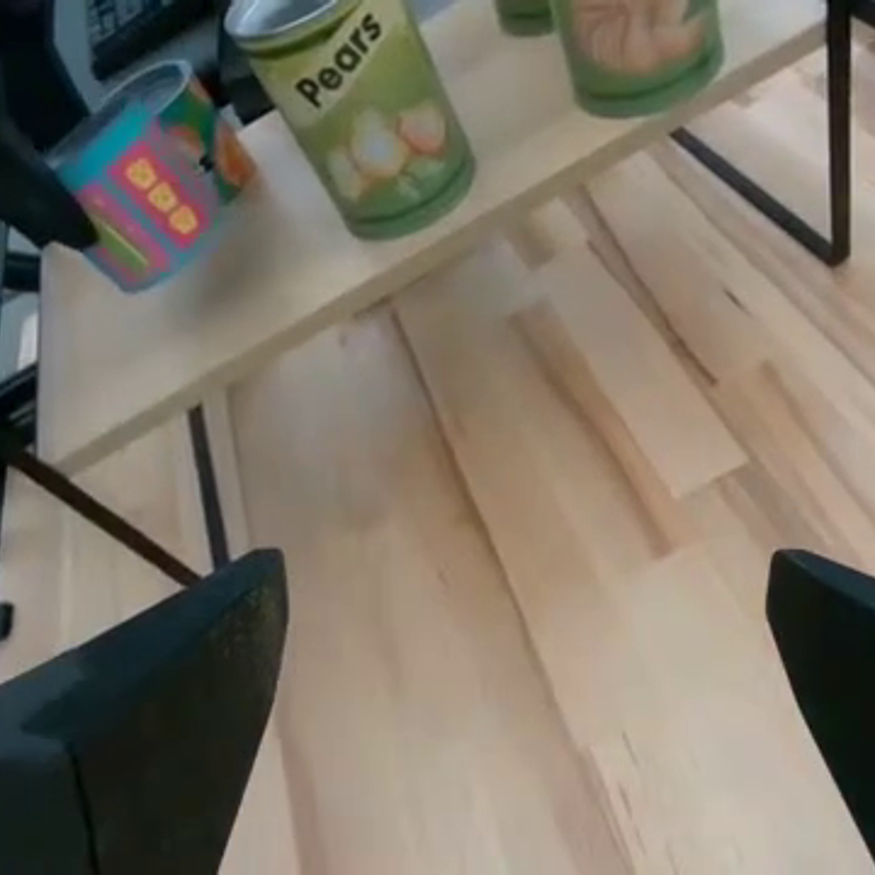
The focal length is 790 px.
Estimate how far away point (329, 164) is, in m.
0.327
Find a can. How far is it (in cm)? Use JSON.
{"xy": [339, 52], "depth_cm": 28.8}
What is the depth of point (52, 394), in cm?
38.2
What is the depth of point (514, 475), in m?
0.440
